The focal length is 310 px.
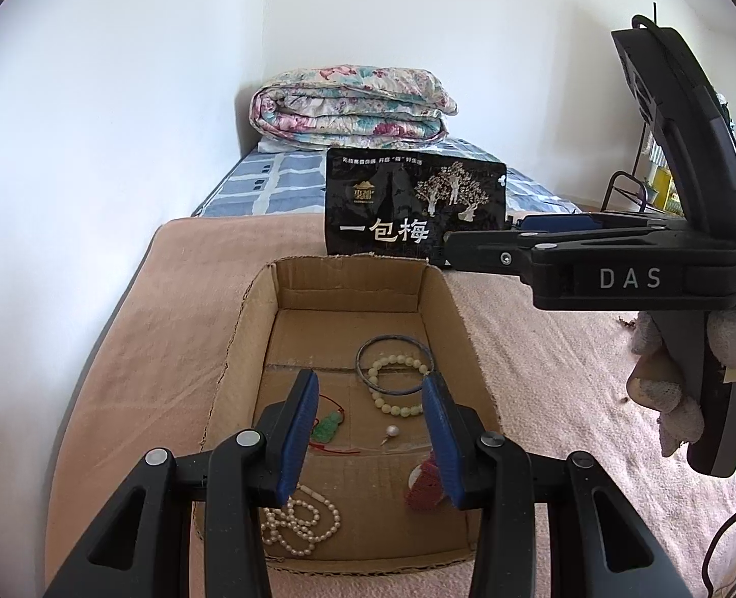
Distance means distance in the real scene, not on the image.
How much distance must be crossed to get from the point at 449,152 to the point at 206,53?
3.107 ft

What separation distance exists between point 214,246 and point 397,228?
0.271 meters

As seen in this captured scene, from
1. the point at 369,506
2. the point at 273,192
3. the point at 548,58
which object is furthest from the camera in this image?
the point at 548,58

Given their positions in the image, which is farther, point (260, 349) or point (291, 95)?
point (291, 95)

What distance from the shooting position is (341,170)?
1.161 ft

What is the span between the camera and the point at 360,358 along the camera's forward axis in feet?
0.923

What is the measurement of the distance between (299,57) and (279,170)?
84.2cm

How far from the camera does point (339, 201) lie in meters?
0.363

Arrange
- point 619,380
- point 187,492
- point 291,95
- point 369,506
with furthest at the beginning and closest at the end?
1. point 291,95
2. point 619,380
3. point 369,506
4. point 187,492

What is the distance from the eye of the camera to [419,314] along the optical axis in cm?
33.3

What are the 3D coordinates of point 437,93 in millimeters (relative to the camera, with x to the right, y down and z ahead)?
(244, -718, 911)

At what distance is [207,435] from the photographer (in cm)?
15.3

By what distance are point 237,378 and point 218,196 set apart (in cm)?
60.0

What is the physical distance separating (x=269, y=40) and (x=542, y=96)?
152.1 cm

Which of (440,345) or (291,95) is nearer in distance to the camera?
(440,345)

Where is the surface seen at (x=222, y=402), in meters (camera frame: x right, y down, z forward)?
(-0.094, 0.067, 0.180)

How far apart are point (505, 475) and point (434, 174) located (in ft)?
1.182

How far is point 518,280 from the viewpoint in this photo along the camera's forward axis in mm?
406

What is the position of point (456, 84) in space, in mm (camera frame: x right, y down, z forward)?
(461, -1113, 1313)

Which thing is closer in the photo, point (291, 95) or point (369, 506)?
point (369, 506)

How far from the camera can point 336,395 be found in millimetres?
250

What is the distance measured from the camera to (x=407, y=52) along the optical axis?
118.8 centimetres

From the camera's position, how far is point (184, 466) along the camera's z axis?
0.066 meters
